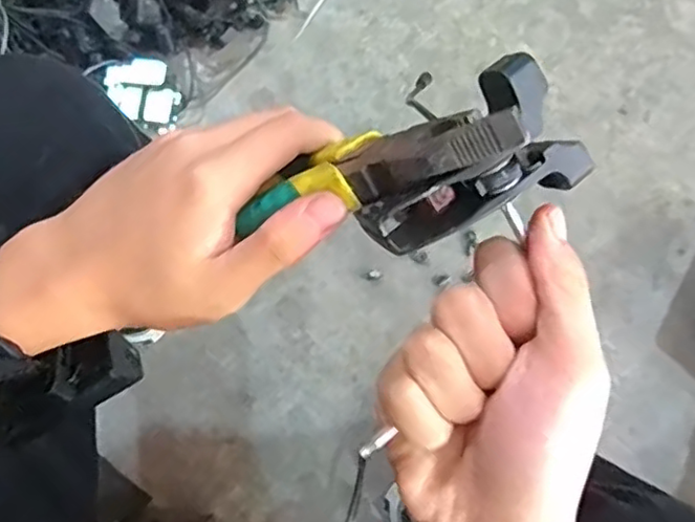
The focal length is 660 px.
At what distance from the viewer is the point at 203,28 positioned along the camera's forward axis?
888 millimetres

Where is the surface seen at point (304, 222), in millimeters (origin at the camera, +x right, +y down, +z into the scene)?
(-16, -14, 238)

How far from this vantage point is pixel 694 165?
928mm

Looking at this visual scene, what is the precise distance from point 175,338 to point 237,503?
216mm

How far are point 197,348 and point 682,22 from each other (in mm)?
814

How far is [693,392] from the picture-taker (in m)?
0.896

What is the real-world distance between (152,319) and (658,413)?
773mm

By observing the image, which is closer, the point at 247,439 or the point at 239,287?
the point at 239,287

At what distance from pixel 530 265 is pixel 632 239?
733 millimetres

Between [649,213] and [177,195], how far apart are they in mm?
812

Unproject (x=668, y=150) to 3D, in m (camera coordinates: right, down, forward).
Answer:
(0.431, -0.152, 0.931)

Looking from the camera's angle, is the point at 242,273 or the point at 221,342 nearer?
the point at 242,273

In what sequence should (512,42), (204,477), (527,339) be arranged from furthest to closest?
1. (512,42)
2. (204,477)
3. (527,339)

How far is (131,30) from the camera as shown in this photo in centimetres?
85.4

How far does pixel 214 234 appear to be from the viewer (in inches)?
9.60

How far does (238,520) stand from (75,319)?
60.7 centimetres

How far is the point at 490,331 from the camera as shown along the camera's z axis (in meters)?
0.231

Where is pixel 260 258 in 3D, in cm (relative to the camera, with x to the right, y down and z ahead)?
(-3.3, -0.1, 24.0)

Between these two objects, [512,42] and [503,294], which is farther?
[512,42]

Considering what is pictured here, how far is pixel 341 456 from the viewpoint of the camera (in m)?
0.849

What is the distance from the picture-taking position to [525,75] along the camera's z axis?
0.219 m

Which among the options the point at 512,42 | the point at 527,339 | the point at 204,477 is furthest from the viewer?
the point at 512,42

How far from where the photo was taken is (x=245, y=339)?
0.847 meters
